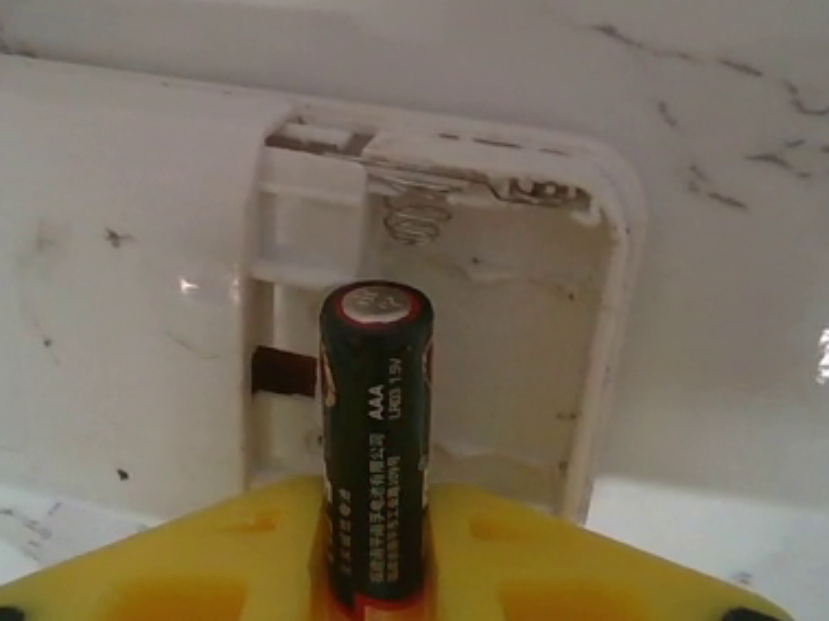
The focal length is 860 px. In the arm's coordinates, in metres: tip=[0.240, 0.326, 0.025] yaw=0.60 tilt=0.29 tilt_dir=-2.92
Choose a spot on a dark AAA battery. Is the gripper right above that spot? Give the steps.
Dark AAA battery: at (375, 425)
Where the gripper would land: (376, 523)
Offset right in the picture ~ 0.003 m
Offset up in the picture ~ 0.020 m
Picture right, in the arm's axes = (cos(yaw), sin(yaw)) = (cos(0.60), sin(0.60)) = (0.825, 0.565)
Picture up, in the arm's axes = (-sin(yaw), cos(yaw)) = (-0.565, 0.825)
Move = offset right * picture right + offset up * picture up = 0.003 * (0.825, 0.565) + 0.020 * (-0.565, 0.825) = (-0.009, 0.018) m
Target = tip + move = (0.240, 0.326) + (-0.009, 0.018) = (0.231, 0.344) m
Distance to move = sqrt((-0.009)**2 + 0.018**2) = 0.02012 m
Lined up (within 0.02 m)? 0.02012 >= 0.02, so no
